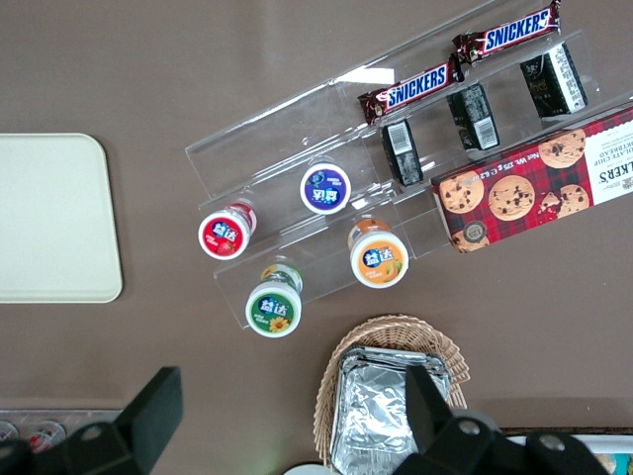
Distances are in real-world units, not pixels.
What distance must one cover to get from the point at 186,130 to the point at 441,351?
1.623 feet

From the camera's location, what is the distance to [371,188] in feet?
1.833

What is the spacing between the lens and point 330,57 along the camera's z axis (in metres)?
0.531

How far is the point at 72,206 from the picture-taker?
582 millimetres

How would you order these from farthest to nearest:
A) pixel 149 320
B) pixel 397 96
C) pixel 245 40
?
pixel 149 320 → pixel 245 40 → pixel 397 96

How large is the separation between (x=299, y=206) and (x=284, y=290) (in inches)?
8.11

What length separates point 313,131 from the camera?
549 mm

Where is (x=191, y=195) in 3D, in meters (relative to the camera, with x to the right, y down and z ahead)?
(-0.191, -0.057, 0.573)

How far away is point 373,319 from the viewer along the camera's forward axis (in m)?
0.603

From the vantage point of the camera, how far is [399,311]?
0.610m

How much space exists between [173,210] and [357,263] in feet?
1.066

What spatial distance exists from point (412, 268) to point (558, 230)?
0.218 meters

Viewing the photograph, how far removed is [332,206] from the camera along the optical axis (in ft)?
1.309

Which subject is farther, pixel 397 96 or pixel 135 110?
pixel 135 110

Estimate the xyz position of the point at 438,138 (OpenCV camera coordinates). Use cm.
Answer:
(16.2, -13.5, 54.9)

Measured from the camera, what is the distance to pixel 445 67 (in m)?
0.449

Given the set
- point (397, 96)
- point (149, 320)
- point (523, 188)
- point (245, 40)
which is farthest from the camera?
point (149, 320)

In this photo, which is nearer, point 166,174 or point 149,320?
point 166,174

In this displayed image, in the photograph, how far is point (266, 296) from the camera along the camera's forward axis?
0.391 metres

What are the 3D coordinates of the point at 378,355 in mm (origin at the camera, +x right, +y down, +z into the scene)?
(80, 174, 563)

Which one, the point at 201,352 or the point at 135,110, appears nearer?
the point at 135,110

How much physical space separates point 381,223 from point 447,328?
0.903ft

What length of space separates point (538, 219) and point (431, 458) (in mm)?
380
